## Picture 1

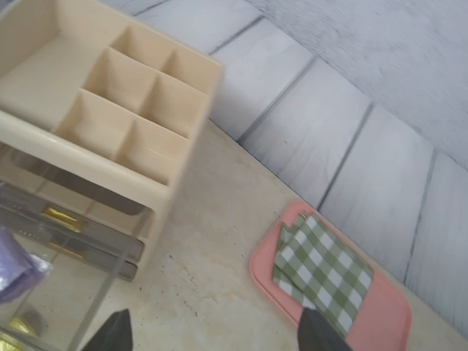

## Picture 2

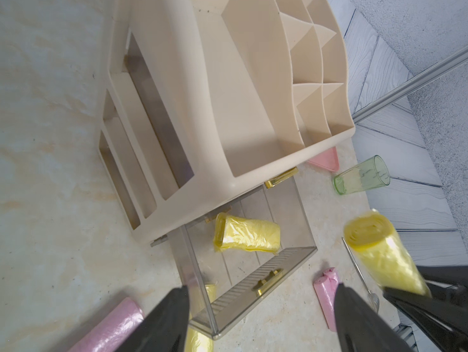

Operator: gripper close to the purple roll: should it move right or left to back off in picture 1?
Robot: Right.
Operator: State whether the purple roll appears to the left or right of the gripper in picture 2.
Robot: Left.
